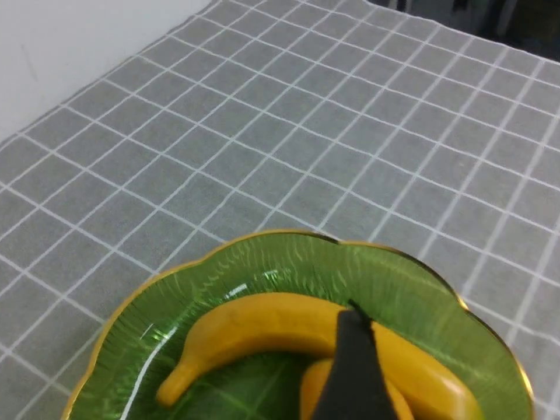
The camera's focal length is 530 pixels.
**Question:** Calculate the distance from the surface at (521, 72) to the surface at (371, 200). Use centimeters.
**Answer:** 27.5 centimetres

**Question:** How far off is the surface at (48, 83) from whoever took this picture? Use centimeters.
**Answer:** 49.2 centimetres

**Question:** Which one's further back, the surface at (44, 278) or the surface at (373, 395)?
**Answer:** the surface at (44, 278)

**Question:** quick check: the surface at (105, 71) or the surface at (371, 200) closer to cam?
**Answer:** the surface at (371, 200)

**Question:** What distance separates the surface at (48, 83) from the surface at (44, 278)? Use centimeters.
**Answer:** 19.7 centimetres

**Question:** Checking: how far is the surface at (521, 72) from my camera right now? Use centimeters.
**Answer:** 59.0 centimetres

